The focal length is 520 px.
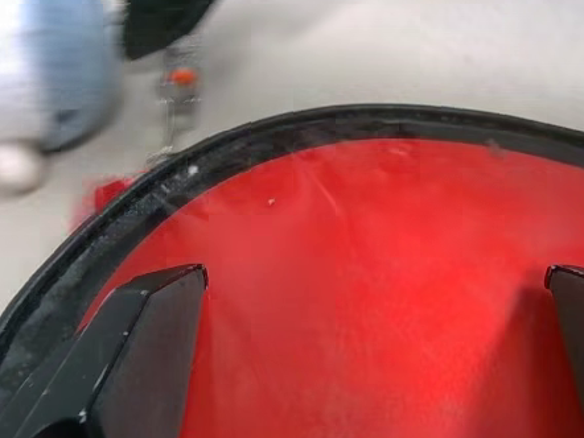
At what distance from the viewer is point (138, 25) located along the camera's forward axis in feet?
0.515

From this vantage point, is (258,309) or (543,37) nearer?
(258,309)

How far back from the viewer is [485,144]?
13.1 cm

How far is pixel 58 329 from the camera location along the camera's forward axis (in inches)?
4.16

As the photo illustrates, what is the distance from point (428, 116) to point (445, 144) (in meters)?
0.016

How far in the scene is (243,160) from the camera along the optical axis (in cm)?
13.8

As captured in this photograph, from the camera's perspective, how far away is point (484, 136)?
134mm

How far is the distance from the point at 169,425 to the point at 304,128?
0.288 feet

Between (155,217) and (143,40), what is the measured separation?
67mm

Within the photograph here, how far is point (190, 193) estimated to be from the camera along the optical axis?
13.0cm

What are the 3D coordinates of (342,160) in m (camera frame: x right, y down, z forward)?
(0.013, -0.015, 0.134)

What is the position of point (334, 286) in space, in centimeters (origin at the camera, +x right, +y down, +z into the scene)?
(0.9, 1.5, 11.2)

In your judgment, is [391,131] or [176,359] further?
[391,131]

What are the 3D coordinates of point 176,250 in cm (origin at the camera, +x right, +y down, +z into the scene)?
(-2.6, 0.7, 11.9)

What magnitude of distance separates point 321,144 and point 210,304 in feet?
0.176

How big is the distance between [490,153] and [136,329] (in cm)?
9.6

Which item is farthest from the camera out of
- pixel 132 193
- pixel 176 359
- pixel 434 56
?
pixel 434 56

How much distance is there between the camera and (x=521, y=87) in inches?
6.73

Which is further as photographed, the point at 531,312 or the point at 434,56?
the point at 434,56

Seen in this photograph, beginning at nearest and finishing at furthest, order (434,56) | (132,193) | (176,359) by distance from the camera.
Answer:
(176,359) → (132,193) → (434,56)

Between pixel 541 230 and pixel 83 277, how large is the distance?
0.336 ft

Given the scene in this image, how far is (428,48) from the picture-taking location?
18.9 centimetres

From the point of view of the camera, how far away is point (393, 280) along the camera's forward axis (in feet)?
0.369
